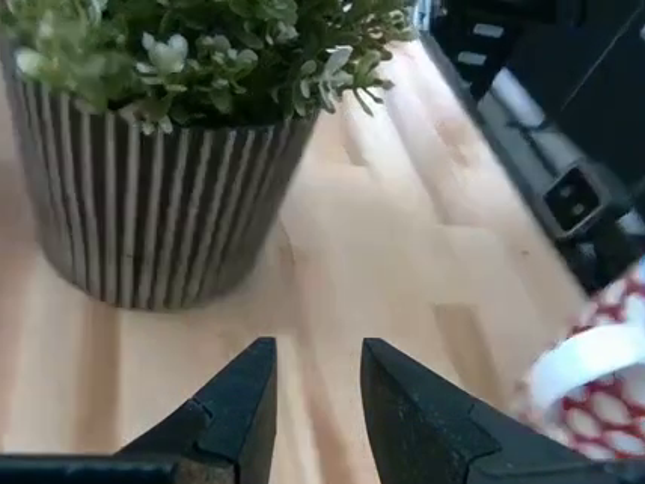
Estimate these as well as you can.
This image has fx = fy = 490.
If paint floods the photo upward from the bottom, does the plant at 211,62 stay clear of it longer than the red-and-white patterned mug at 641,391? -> yes
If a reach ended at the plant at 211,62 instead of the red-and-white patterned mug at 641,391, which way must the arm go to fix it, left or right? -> right
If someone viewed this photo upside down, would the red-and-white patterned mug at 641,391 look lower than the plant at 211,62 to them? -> no
